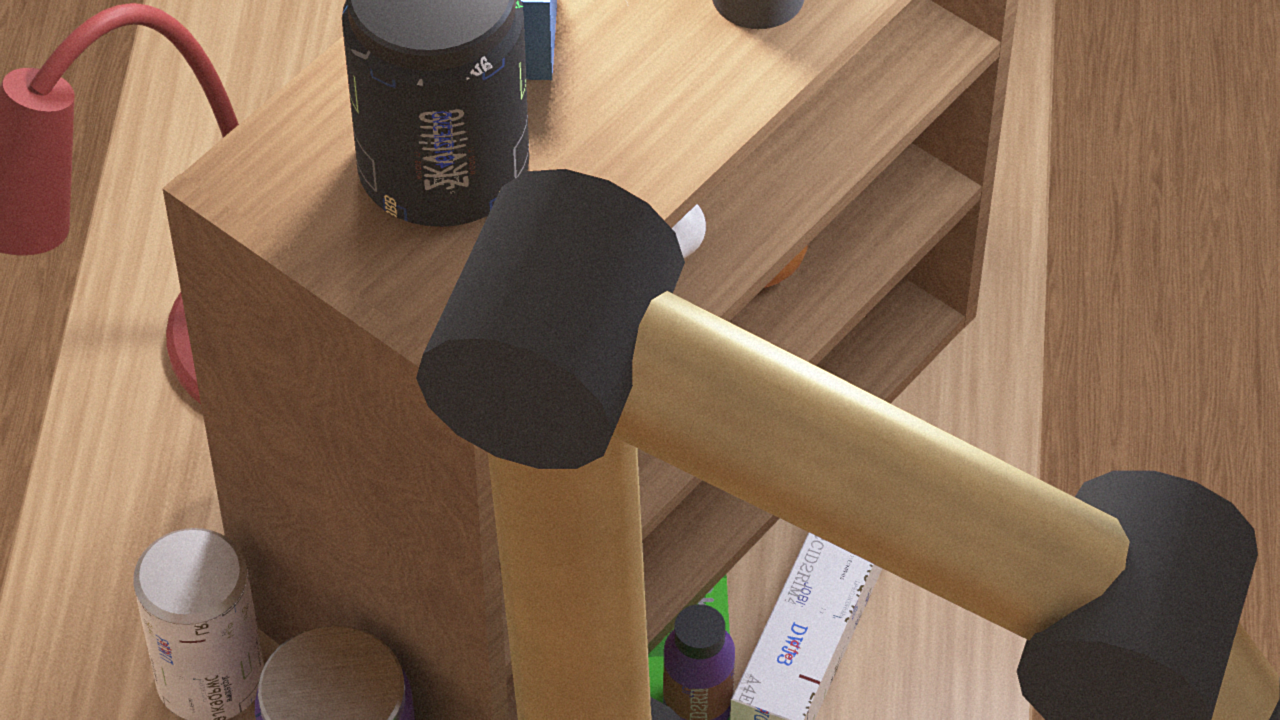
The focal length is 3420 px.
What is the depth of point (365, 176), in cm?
175.1
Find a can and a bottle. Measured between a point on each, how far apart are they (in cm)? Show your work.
Can: at (199, 624), depth ≈ 197.1 cm
Bottle: at (699, 665), depth ≈ 200.5 cm
Offset across the image ≈ 29.0 cm
Depth offset = 200.5 - 197.1 = 3.4 cm
Distance = √(offset across the image² + depth offset²) = √(29.0² + 3.4²) = 29.2 cm
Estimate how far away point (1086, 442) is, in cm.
327.5
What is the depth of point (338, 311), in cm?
172.6
